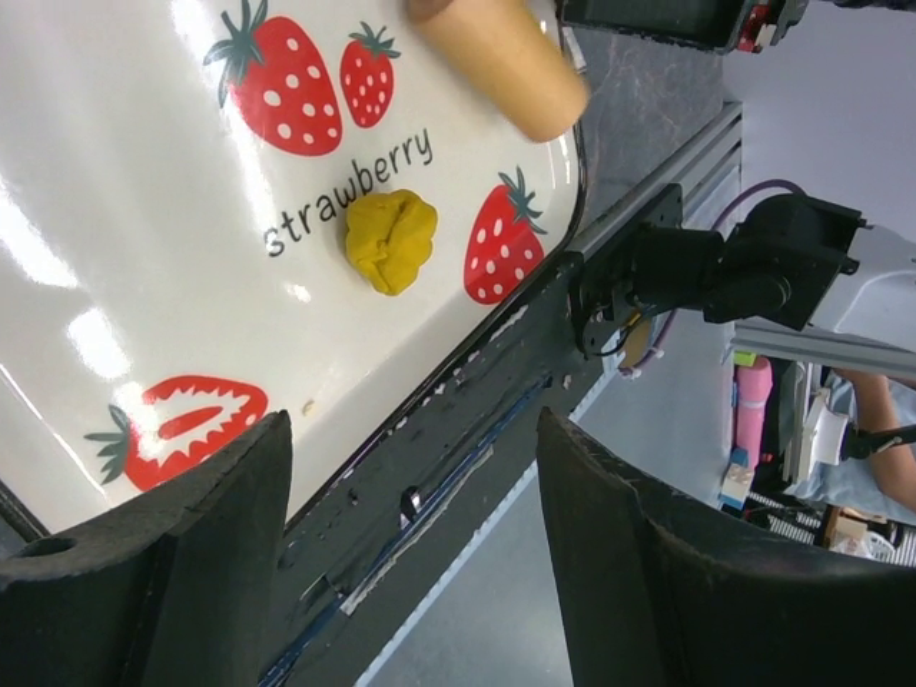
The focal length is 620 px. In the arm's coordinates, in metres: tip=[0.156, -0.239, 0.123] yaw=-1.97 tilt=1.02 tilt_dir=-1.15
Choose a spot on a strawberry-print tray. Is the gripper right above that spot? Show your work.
Strawberry-print tray: at (90, 163)
Where the gripper would land: (181, 353)
Gap right in the image ≈ -0.026 m
Gap up in the image ≈ 0.065 m
Image right, in the arm's axes = (cos(yaw), sin(yaw)) = (cos(-1.97), sin(-1.97)) = (-0.389, -0.921)
Image up, in the arm's axes = (-sin(yaw), cos(yaw)) = (0.921, -0.389)
Move = gap right * image right + gap up * image up = -0.026 * (-0.389, -0.921) + 0.065 * (0.921, -0.389) = (0.070, -0.001) m
Target = tip + move = (0.156, -0.239) + (0.070, -0.001) = (0.226, -0.240) m
Distance to move = sqrt(0.070^2 + (-0.001)^2) = 0.070 m
Lined up (within 0.02 m)? 0.070 >= 0.02, so no
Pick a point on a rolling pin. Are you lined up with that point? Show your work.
Rolling pin: at (487, 36)
Where the gripper would land: (181, 353)
Gap right in the image ≈ 0.131 m
Gap up in the image ≈ 0.126 m
Image right, in the arm's axes = (cos(yaw), sin(yaw)) = (cos(-1.97), sin(-1.97)) = (-0.389, -0.921)
Image up, in the arm's axes = (-sin(yaw), cos(yaw)) = (0.921, -0.389)
Move = gap right * image right + gap up * image up = 0.131 * (-0.389, -0.921) + 0.126 * (0.921, -0.389) = (0.065, -0.170) m
Target = tip + move = (0.156, -0.239) + (0.065, -0.170) = (0.221, -0.409) m
Distance to move = sqrt(0.065^2 + (-0.170)^2) = 0.182 m
Lined up (within 0.02 m)? 0.182 >= 0.02, so no
